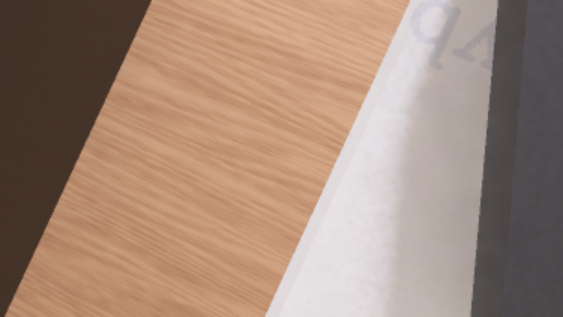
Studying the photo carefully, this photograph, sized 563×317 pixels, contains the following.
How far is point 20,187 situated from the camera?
73.4 centimetres

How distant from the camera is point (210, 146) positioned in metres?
0.808

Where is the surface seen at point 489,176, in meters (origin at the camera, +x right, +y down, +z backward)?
(0.026, 0.002, -0.097)

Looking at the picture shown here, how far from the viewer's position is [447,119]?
10.7cm

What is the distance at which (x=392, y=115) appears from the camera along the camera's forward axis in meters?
0.109

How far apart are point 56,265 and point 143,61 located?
241 millimetres

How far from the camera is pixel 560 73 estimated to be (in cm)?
7.6

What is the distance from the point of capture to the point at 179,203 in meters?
0.809

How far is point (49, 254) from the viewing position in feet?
2.717

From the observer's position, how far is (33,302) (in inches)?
32.56

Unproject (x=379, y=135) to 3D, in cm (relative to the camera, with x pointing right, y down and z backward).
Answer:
(1.4, -0.3, -10.9)

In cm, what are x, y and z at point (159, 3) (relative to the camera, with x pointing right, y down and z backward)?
(-13.3, -16.9, -82.8)

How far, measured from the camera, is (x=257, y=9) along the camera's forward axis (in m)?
0.810
